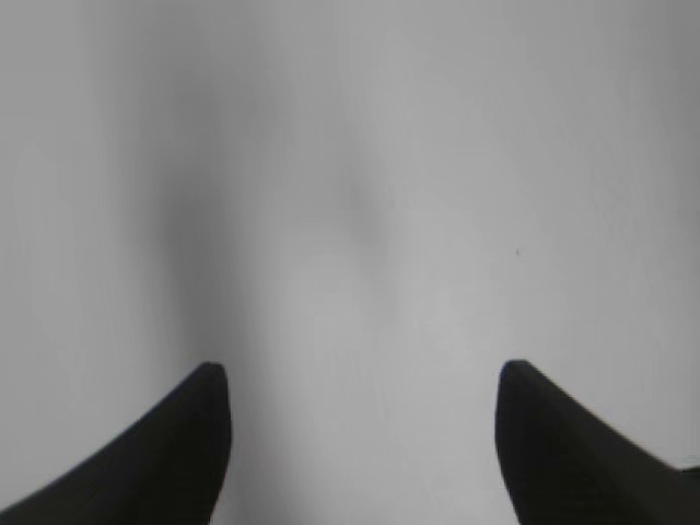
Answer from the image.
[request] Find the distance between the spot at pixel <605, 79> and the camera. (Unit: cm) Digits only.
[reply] 34.5
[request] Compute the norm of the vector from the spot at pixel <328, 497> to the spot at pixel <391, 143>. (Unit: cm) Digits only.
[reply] 23.7
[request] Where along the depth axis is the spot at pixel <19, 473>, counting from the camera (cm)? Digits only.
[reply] 36.3
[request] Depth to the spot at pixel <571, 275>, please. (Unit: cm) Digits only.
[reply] 35.1
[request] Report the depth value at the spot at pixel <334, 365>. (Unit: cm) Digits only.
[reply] 35.6
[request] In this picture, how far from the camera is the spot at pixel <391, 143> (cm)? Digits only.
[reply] 34.8
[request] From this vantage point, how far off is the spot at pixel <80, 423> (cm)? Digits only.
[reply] 36.0
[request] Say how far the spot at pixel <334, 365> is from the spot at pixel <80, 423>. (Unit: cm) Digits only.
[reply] 17.3
